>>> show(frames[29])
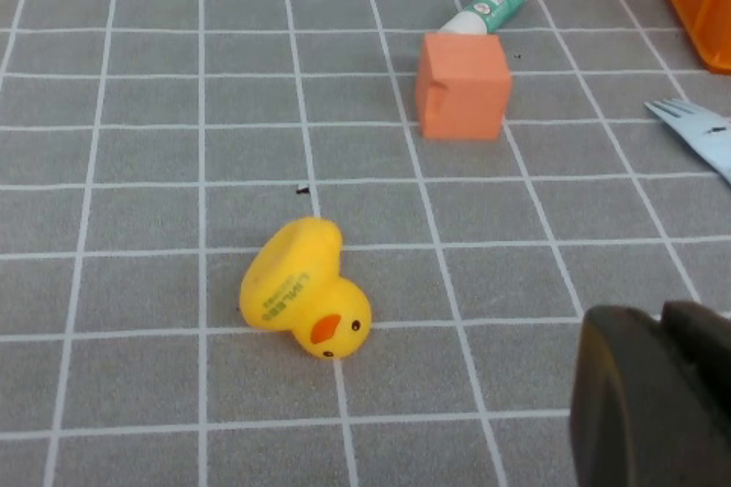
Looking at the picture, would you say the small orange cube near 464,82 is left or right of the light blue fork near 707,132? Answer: left
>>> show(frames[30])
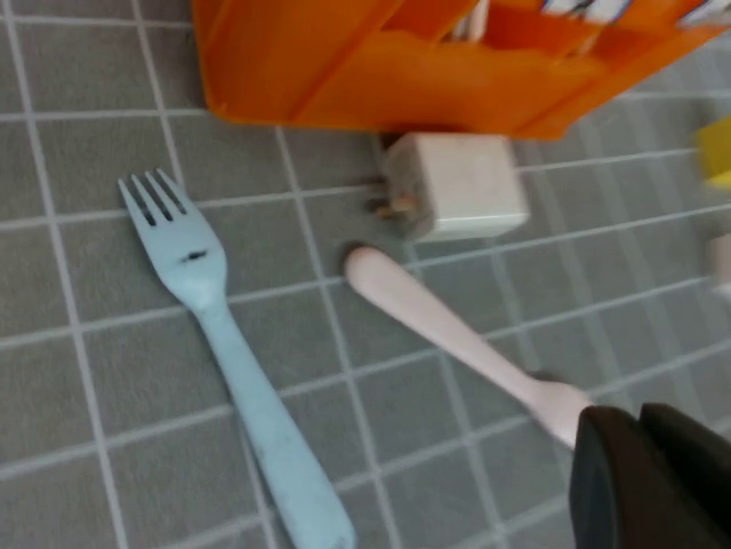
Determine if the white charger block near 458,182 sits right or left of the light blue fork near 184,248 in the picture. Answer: right
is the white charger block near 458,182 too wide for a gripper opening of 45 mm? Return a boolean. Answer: True
